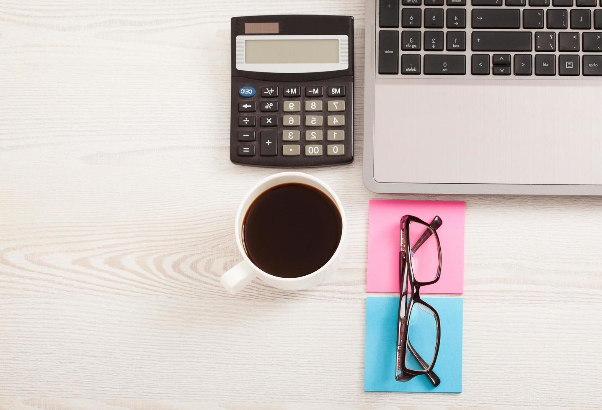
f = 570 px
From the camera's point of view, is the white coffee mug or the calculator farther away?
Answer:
The calculator.
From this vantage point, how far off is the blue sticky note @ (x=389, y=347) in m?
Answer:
0.462 m.
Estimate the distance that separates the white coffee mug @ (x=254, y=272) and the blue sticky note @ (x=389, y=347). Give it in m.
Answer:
0.140 m.
